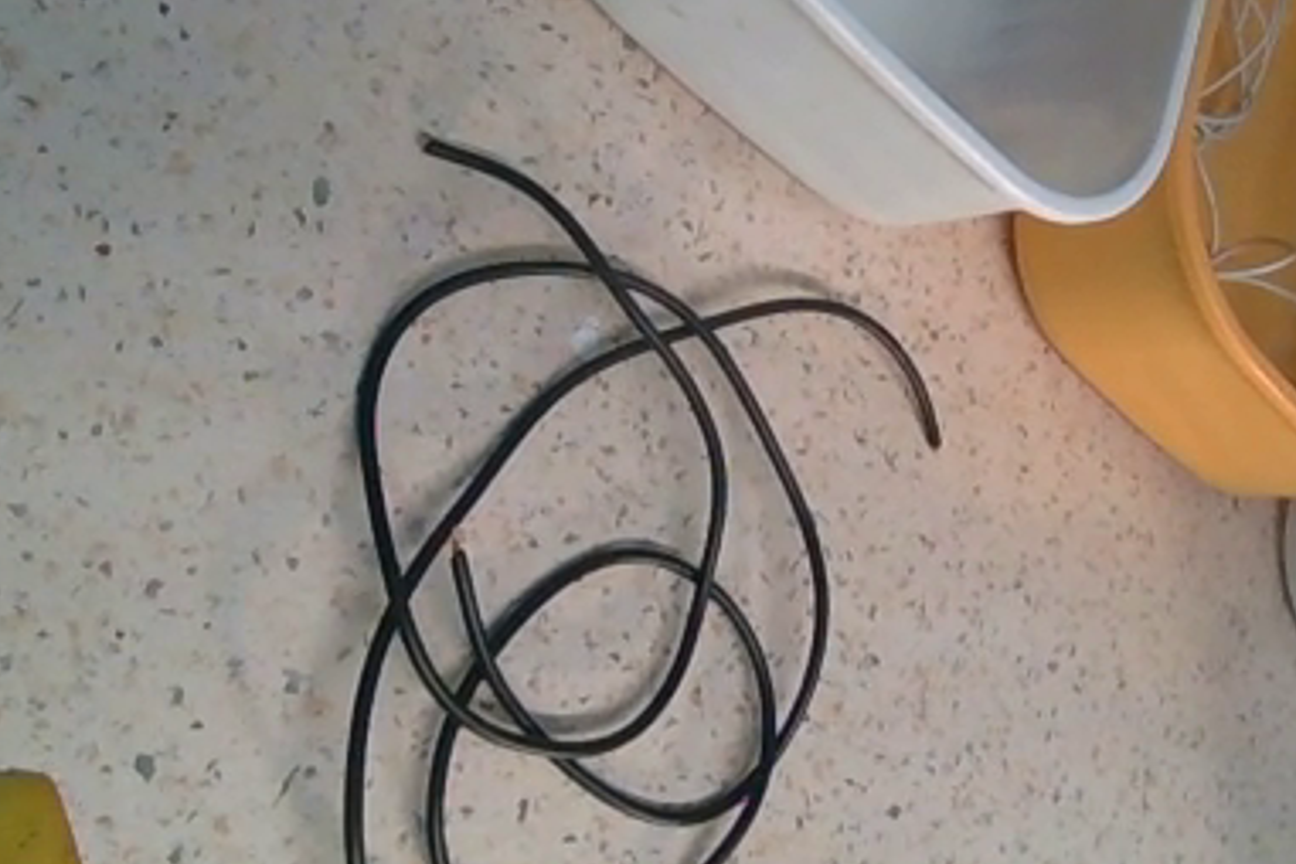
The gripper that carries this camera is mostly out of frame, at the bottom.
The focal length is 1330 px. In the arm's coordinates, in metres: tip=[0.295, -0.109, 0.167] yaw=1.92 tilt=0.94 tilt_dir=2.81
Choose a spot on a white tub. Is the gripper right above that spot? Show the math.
White tub: pixel (736, 25)
Going straight down, the gripper lands at: (95, 729)
Offset right in the image: about 0.095 m
Offset up in the image: about 0.133 m
Image right, in the arm's axes = (cos(yaw), sin(yaw)) = (cos(1.92), sin(1.92)) = (-0.342, 0.940)
Image up, in the arm's axes = (-sin(yaw), cos(yaw)) = (-0.940, -0.342)
Move = offset right * image right + offset up * image up = 0.095 * (-0.342, 0.940) + 0.133 * (-0.940, -0.342) = (-0.158, 0.044) m
Goal = tip + move = (0.295, -0.109) + (-0.158, 0.044) = (0.137, -0.065) m
Distance to move = sqrt((-0.158)^2 + 0.044^2) = 0.164 m
Lined up (within 0.02 m)? 0.164 >= 0.02, so no
